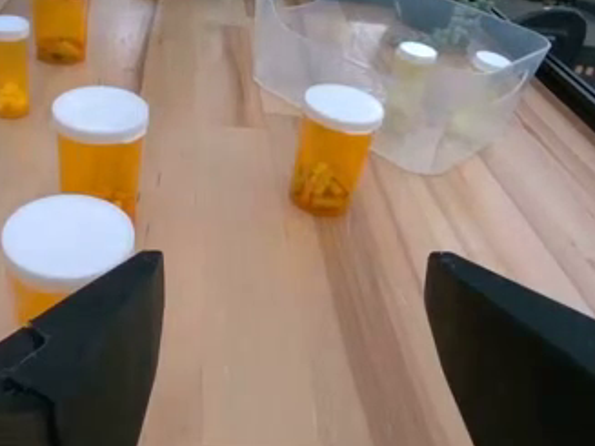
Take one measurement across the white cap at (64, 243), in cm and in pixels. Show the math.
True size ≈ 4.5 cm
Opposite edges: (2, 243), (133, 243)
Size in the image = 133 - 2 = 131 px
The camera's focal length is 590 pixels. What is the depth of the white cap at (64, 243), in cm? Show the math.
Depth = focal length · true size / size in the image = 590 · 4.5 / 131 = 20.3 cm
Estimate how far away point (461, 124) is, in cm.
40.5
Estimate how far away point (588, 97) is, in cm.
51.8
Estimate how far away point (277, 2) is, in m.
0.546
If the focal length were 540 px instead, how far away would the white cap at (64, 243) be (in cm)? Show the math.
Depth = focal length · true size / size in the image = 540 · 4.5 / 131 = 18.5 cm
